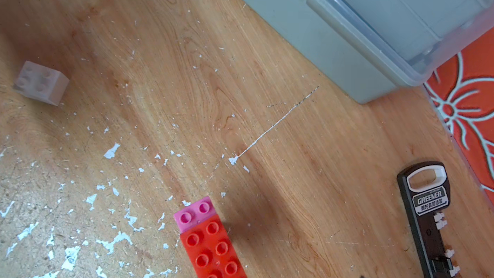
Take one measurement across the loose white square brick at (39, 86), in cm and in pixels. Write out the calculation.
Real span ≈ 3.6 cm
Opposite edges: (35, 100), (46, 67)
Span in the image = √((46 − 35)² + (100 − 67)²) = 35 px
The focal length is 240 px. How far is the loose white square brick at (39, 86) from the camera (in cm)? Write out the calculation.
Depth = focal length × real span / span in the image = 240 × 3.6 / 35 = 24.7 cm
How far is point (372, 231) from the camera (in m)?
0.358
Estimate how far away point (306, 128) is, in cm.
35.4
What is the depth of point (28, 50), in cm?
26.8
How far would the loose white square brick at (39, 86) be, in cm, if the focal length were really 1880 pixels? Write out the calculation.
Depth = focal length × real span / span in the image = 1880 × 3.6 / 35 = 193.4 cm
